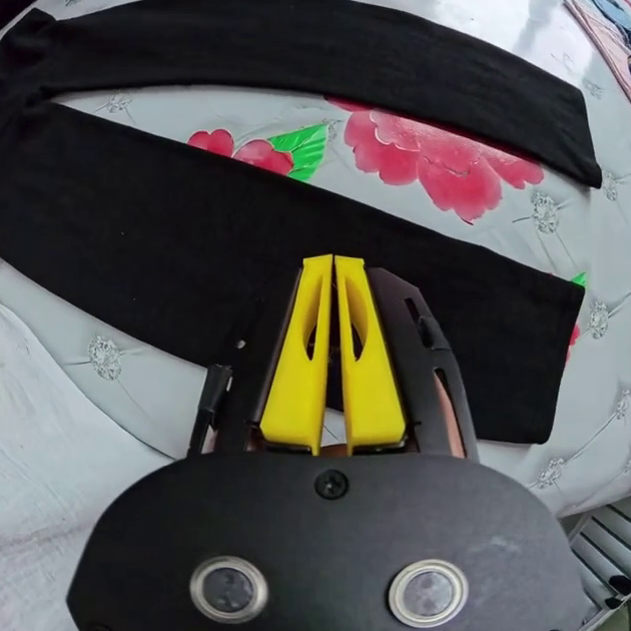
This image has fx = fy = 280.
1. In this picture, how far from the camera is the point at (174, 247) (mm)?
about 187 mm
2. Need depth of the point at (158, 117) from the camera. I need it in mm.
about 182 mm
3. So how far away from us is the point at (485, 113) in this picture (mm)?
about 171 mm
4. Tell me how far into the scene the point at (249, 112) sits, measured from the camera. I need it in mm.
about 181 mm
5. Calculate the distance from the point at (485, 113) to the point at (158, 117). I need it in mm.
about 289 mm
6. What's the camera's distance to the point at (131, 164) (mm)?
about 185 mm
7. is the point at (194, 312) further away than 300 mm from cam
no
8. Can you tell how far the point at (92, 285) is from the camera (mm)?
about 189 mm
